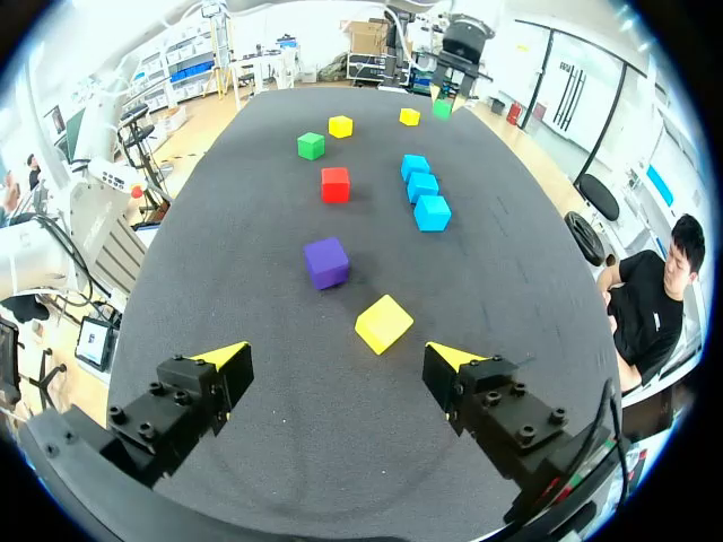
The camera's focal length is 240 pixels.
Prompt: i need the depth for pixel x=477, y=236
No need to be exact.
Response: About 26 cm

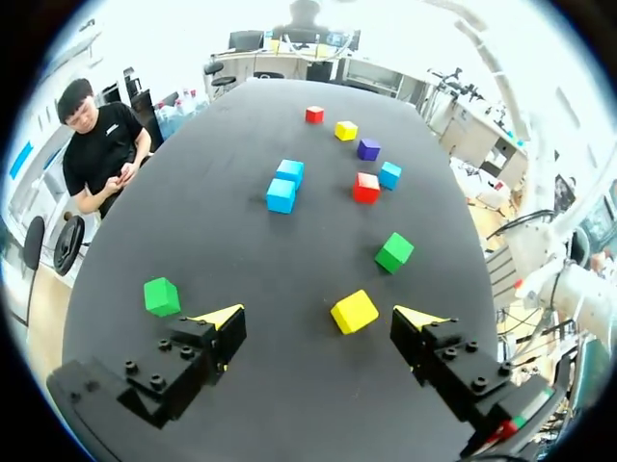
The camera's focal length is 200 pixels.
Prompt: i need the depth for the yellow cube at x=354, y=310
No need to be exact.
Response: About 17 cm

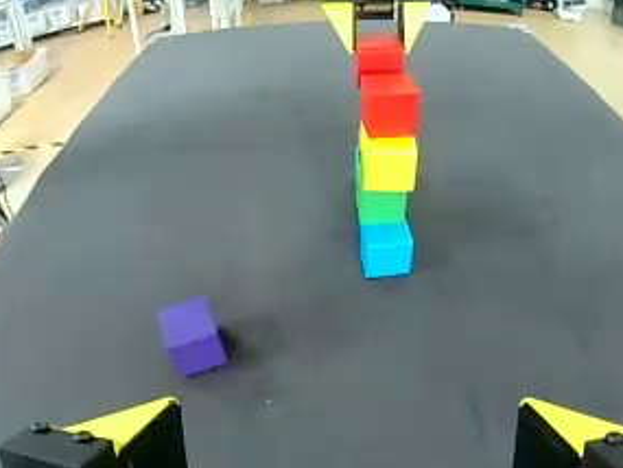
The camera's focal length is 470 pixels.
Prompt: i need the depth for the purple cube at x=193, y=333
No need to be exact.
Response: About 24 cm

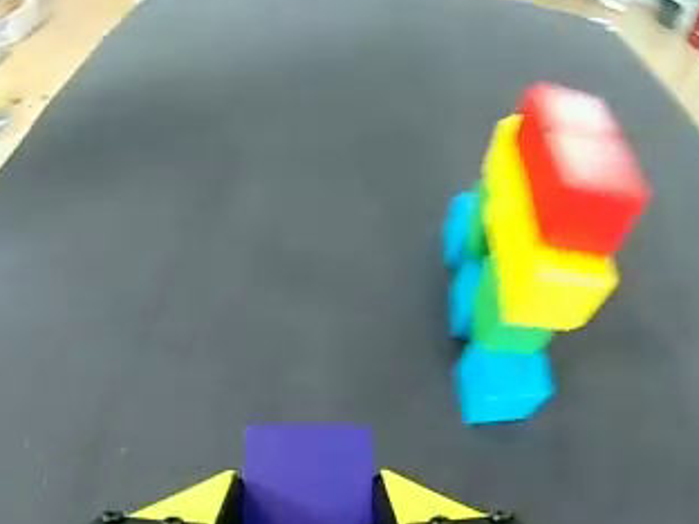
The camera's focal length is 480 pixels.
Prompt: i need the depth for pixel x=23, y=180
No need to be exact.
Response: About 29 cm

